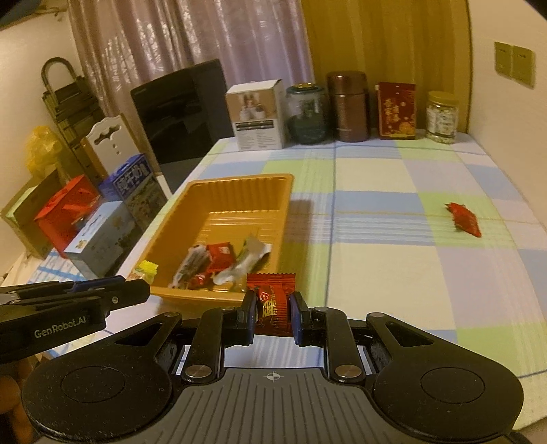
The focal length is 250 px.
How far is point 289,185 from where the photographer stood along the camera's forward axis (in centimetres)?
42.6

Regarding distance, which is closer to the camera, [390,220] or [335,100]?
[390,220]

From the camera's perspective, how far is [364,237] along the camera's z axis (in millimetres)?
393

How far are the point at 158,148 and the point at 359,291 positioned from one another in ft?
3.350

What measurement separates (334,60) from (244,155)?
15.35 inches

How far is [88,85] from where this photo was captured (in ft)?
5.088

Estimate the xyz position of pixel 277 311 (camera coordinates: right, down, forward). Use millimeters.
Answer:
(4, 41, 136)

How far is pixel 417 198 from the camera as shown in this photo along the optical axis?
1.420 ft

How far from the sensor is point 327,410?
1.72 inches

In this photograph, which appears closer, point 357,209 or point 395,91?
point 357,209

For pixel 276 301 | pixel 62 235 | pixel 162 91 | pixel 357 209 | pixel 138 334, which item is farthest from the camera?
pixel 62 235

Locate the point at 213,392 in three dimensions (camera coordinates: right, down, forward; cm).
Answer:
(-1.3, 3.6, 4.9)

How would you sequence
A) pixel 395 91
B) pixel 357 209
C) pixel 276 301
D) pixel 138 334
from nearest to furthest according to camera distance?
pixel 138 334, pixel 276 301, pixel 357 209, pixel 395 91

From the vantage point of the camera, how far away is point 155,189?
101.9 cm

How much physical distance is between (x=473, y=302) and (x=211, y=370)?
356 mm

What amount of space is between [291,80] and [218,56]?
1.696 ft

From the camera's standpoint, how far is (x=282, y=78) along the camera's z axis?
136.4 cm

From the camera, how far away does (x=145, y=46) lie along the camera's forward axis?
1274mm

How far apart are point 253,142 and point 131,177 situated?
53.1cm

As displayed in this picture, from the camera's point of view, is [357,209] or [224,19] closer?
[357,209]

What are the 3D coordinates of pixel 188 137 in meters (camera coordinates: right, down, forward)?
(-0.330, -0.395, 0.941)

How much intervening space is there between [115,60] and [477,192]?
90.30 inches

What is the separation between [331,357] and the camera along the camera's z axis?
0.208 ft
